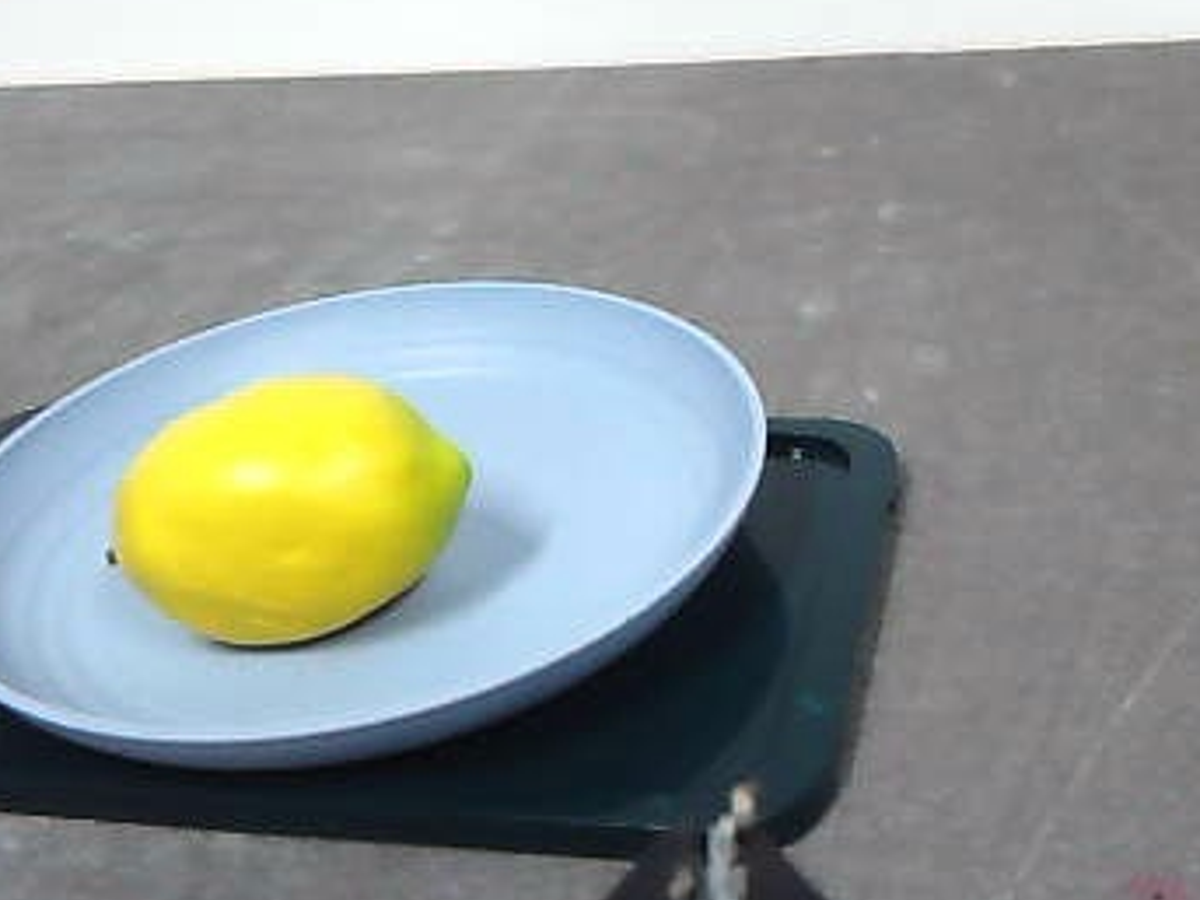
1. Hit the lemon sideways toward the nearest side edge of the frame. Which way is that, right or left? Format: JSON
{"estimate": "left"}
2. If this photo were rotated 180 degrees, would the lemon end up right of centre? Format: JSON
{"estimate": "yes"}
